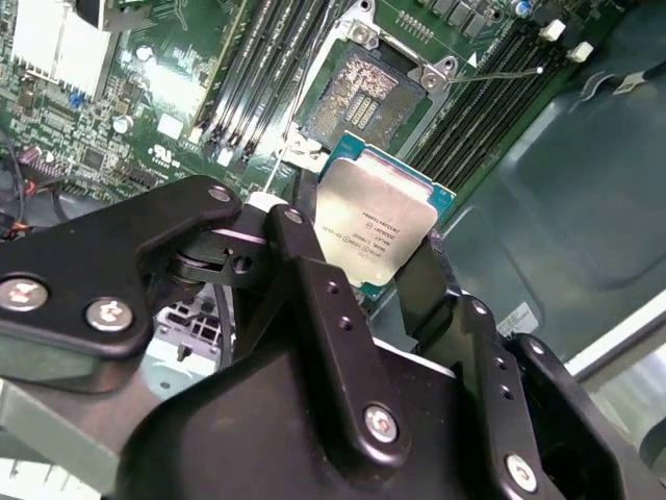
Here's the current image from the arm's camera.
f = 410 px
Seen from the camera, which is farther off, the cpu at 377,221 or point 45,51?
point 45,51
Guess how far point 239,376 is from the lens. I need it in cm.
6.5 cm
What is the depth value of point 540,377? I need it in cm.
10.3 cm
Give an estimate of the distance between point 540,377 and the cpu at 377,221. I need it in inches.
2.7 in
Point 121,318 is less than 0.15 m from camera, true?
yes
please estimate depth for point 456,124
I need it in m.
0.246 m
